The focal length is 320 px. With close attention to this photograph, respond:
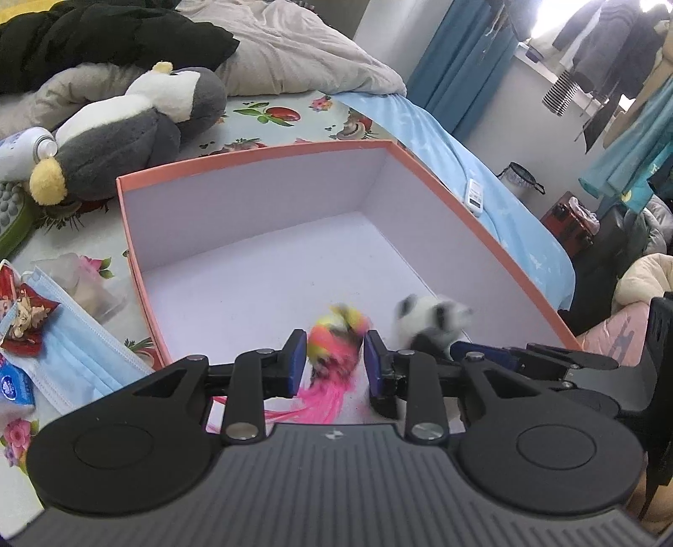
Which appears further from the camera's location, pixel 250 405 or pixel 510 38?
pixel 510 38

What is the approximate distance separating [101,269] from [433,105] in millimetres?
2337

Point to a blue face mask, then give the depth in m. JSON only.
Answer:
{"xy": [80, 349], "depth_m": 0.197}

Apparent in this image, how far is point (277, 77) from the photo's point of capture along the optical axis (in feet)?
1.83

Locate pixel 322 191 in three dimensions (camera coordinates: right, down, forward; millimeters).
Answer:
(-16, -86, 357)

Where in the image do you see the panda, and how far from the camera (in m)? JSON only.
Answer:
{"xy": [429, 320], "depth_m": 0.231}

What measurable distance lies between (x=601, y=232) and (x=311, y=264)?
167.4 cm

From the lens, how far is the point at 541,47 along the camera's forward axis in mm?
1026

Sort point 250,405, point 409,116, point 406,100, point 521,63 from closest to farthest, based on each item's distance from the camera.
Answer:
point 250,405
point 409,116
point 406,100
point 521,63

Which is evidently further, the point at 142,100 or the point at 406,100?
the point at 406,100

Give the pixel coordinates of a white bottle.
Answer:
(21,147)

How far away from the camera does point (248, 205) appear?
0.30 metres

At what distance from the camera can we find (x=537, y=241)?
59.9 centimetres

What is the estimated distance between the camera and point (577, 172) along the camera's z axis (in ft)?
5.20

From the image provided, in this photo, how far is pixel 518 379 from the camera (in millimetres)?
75

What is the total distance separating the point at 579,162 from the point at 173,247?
89.62 inches

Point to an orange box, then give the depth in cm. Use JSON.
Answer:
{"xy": [261, 157], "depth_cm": 26.8}

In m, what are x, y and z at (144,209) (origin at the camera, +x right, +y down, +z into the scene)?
(-0.155, -0.046, 0.218)

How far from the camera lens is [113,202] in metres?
0.31

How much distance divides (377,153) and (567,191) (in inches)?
81.09

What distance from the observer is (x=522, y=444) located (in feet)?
0.16
